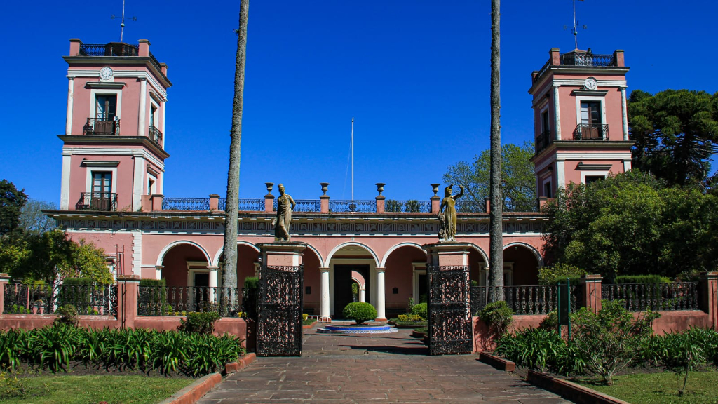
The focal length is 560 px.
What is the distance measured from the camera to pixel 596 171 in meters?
24.9

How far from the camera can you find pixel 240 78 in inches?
571

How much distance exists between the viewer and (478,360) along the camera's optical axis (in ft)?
34.7

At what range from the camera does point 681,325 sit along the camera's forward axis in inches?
464

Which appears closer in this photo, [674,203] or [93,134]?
[674,203]

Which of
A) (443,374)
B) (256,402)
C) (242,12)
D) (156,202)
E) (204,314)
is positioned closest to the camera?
(256,402)

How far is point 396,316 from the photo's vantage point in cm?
2608

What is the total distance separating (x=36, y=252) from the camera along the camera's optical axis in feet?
70.0

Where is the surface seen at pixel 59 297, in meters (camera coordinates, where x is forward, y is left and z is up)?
(11.62, 6.16, -1.96)

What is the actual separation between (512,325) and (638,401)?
4.78 meters

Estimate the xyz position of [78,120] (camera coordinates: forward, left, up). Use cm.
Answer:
(2503, 1246, 359)

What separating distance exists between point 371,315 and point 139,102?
1452 centimetres

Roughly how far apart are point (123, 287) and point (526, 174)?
32.9 meters

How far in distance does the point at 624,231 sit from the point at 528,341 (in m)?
11.7

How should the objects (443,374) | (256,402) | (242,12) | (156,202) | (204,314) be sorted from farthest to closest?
(156,202) > (242,12) > (204,314) > (443,374) > (256,402)

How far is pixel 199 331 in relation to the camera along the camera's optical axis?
10.8 meters

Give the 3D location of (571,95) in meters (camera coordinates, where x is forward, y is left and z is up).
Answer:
(25.28, -9.50, 4.76)

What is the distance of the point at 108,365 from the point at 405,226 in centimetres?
1682

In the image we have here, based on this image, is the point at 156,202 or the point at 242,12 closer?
the point at 242,12

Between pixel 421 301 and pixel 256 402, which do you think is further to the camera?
pixel 421 301

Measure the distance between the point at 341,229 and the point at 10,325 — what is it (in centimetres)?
1463

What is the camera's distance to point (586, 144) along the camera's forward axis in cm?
2486

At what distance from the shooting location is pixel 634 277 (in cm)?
1521
